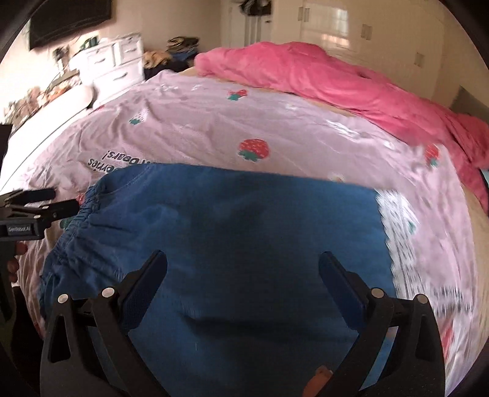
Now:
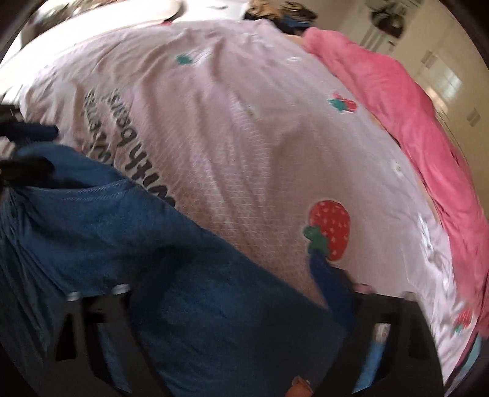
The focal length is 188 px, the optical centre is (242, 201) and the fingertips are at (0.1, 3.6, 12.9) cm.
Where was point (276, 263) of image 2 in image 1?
[231, 168]
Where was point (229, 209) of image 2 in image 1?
[198, 160]
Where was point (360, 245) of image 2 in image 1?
[280, 148]
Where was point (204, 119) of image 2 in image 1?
[167, 139]
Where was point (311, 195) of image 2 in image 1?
[235, 141]
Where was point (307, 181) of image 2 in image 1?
[230, 137]
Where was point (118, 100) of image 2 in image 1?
[115, 153]
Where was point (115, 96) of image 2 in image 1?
[110, 153]
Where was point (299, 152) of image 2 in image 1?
[219, 129]
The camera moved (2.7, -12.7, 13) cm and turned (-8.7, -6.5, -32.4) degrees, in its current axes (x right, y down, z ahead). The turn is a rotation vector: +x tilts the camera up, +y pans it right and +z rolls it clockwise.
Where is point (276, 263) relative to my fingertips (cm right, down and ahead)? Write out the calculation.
Match in image 1: (231, 168)
Lens distortion: small
With the camera's turn undone = (231, 168) rotated by (8.7, 6.5, 32.4) degrees = (280, 144)
Parallax in y = 144 - 263 = -119 px
Pixels from centre = 144 - 201 = -57 px
Depth = (focal length · move down - pixels from centre · move ahead) / parallax = (188 · (-12.7) - (-57) · 13) / (-119) = (-2387.6 - (-741)) / (-119) = -1646.6 / (-119) = 13.8 cm
Right of the camera ≈ 2.6 cm
Down from the camera ≈ 4.9 cm
From the fingertips = (right, down, depth) - fingertips = (2.6, 4.9, 13.8) - (0.1, 3.6, 12.9) = (2.5, 1.3, 0.9) cm
Between the fingers? maybe
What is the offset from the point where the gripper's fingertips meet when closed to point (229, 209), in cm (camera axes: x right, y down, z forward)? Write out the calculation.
Match in image 1: (198, 160)
Lens distortion: small
With the camera's turn undone = (198, 160) rotated by (8.7, 6.5, 32.4) degrees = (255, 119)
Parallax in y = 119 - 209 = -90 px
Pixels from centre = 119 - 201 = -82 px
Depth = (focal length · move down - pixels from centre · move ahead) / parallax = (188 · (-12.7) - (-82) · 13) / (-90) = (-2387.6 - (-1066)) / (-90) = -1321.6 / (-90) = 14.7 cm
Right of the camera = (x - centre x) · depth / focal length = (229 - 242) · 14.7 / 188 = -1.0 cm
Down from the camera = (y - centre y) · depth / focal length = (209 - 201) · 14.7 / 188 = 0.6 cm
From the fingertips = (right, down, depth) - fingertips = (-1.0, 0.6, 14.7) - (0.1, 3.6, 12.9) = (-1.1, -3.0, 1.8) cm
Between the fingers? no
